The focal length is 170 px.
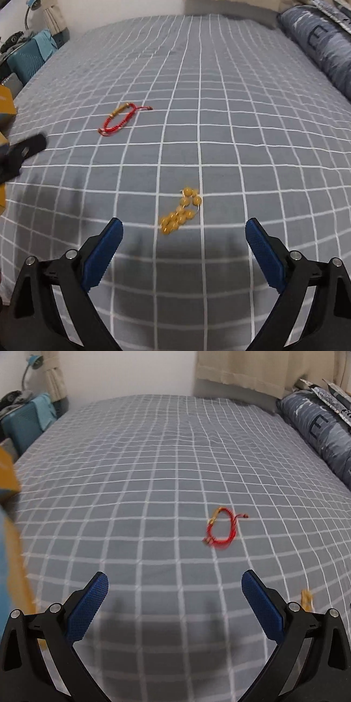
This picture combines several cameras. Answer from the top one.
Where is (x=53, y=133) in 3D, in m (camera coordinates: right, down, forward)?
(-0.252, -0.086, 0.267)

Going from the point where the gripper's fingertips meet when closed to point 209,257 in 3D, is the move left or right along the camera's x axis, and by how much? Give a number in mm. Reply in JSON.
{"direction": "right", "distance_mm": 25}

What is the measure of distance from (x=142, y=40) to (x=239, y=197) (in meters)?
0.75

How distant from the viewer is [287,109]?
10.34 inches

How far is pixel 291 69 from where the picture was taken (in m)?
0.39

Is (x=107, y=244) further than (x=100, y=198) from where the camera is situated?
No

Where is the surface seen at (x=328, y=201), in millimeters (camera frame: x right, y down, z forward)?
(222, 38, 165)

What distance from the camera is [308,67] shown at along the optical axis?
41.7cm

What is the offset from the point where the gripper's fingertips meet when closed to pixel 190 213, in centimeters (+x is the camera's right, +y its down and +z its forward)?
(0.7, 0.5, 4.9)

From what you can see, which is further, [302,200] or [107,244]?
[302,200]

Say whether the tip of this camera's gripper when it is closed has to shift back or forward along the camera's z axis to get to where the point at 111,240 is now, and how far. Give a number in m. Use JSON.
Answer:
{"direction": "back", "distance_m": 0.034}

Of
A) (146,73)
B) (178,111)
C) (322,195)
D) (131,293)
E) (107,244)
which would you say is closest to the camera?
(107,244)

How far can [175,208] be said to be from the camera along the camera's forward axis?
0.18 m

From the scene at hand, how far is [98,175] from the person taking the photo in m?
0.21

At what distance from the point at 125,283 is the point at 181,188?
126mm

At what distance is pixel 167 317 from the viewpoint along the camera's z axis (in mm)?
123

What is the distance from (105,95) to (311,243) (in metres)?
0.45

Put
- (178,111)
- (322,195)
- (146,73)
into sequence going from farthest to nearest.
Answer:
(146,73)
(178,111)
(322,195)

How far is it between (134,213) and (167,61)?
426mm

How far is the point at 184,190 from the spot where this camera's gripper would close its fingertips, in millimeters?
64

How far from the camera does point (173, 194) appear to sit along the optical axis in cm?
19.1

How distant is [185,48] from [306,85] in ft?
1.37

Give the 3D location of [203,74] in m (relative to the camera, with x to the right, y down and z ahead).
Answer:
(0.062, -0.238, 0.337)

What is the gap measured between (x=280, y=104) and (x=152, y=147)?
0.27 meters

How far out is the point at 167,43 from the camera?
486 millimetres

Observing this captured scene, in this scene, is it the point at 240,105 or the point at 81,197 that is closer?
the point at 81,197

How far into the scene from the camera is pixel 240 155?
0.21m
